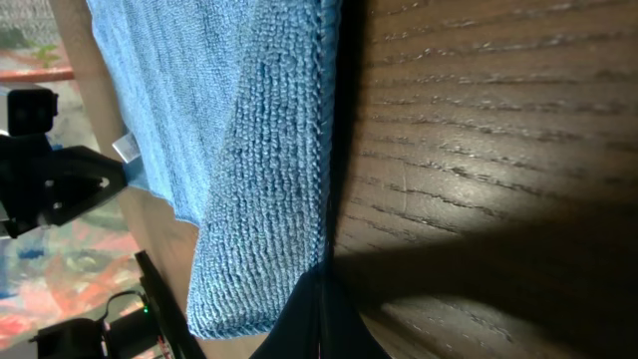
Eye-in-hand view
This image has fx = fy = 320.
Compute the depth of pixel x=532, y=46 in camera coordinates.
about 39 millimetres
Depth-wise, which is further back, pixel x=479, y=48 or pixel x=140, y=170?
pixel x=140, y=170
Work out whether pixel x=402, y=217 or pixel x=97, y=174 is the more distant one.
pixel x=97, y=174
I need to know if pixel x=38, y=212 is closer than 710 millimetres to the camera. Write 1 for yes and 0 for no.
1
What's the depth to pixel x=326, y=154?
about 74 millimetres
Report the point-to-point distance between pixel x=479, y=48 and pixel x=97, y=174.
about 331 millimetres
